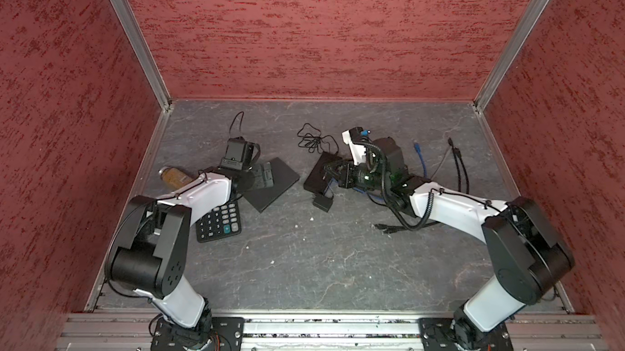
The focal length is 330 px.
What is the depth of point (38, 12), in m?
0.68
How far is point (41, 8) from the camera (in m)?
0.70
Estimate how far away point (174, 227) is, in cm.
47.4
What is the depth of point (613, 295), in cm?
72.8
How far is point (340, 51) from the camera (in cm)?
110.5
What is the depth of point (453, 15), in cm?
100.6
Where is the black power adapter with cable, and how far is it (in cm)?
(310, 136), 113.1 cm
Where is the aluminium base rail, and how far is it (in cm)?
(266, 337), 76.5 cm
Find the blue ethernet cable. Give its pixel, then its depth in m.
(415, 143), 1.114 m
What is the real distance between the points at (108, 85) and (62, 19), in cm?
21.5
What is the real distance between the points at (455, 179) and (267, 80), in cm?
71.1
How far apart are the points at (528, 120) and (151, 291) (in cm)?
109.4
